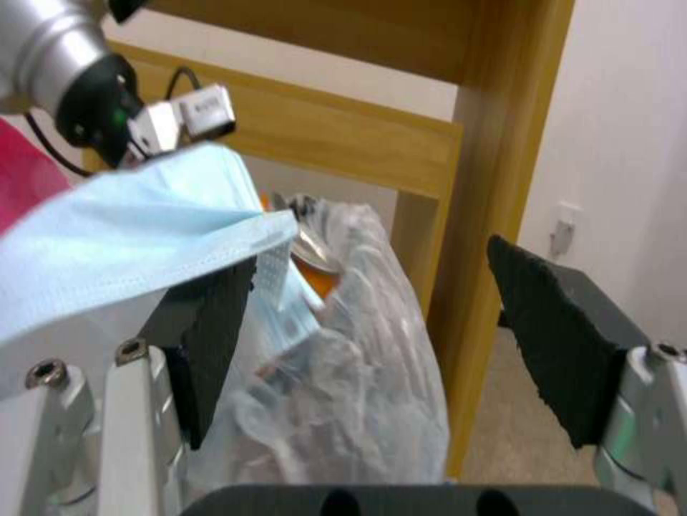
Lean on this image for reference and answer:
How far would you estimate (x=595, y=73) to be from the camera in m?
1.083

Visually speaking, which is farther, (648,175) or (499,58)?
(648,175)

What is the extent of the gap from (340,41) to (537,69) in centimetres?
46.2

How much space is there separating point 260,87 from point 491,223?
0.415m

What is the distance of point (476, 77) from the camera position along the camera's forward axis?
732mm

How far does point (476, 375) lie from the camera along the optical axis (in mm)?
615

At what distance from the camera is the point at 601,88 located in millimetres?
1091

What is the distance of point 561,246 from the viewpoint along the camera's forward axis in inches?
48.26

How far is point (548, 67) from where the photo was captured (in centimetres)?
51.1

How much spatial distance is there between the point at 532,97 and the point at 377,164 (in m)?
0.251

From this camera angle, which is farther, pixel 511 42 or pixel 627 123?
pixel 627 123

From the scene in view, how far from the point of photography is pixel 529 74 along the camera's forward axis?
1.758ft

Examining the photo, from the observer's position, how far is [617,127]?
1.116 meters

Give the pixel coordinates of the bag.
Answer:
(358,373)

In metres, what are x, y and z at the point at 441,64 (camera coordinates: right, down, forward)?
(0.233, -0.352, 0.835)

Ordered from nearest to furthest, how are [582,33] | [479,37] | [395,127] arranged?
[395,127]
[479,37]
[582,33]

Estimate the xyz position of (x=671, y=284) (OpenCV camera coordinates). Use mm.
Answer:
(1145, 67, 1206)

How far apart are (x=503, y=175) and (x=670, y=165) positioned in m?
0.975
